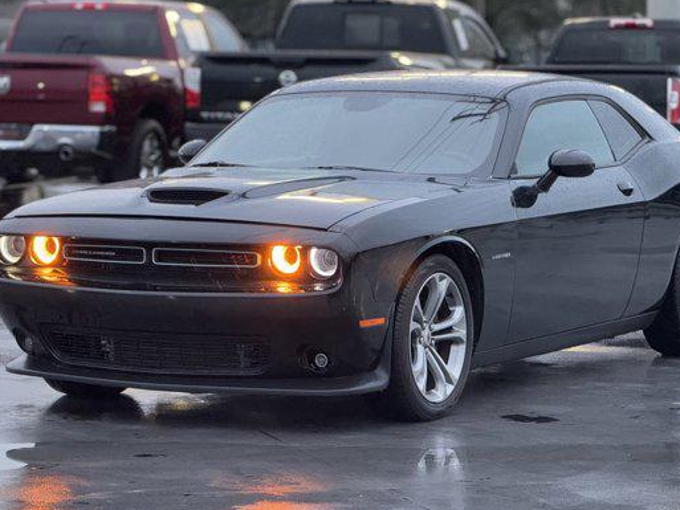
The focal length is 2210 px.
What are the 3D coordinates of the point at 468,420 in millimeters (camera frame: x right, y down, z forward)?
(521, 672, 8943)

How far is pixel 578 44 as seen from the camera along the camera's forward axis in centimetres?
2180

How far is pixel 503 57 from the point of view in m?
23.0

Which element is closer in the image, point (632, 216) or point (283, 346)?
point (283, 346)

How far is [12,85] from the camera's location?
768 inches

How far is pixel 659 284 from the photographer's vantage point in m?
10.6

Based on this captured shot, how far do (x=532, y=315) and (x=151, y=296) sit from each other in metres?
1.83

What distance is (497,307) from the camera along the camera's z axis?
30.3 feet

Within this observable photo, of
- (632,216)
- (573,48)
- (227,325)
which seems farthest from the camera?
(573,48)

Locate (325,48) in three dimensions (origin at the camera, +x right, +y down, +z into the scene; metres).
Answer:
(-0.16, -2.20, 23.55)

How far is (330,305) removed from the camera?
27.5 ft

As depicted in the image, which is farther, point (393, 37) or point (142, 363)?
point (393, 37)

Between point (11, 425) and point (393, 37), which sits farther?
point (393, 37)

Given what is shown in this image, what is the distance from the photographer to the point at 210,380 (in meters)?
8.63

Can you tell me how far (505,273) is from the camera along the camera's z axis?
9257mm

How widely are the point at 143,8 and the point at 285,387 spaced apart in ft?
46.5

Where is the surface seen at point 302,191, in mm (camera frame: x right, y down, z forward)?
(-150, -257, 8934)

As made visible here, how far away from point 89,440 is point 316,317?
3.21 ft

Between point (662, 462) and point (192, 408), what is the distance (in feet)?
7.10

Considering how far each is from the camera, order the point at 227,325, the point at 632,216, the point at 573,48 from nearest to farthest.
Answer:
the point at 227,325 < the point at 632,216 < the point at 573,48

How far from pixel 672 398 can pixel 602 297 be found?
0.63 m

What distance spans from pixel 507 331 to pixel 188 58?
43.0ft

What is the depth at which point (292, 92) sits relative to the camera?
10486 millimetres
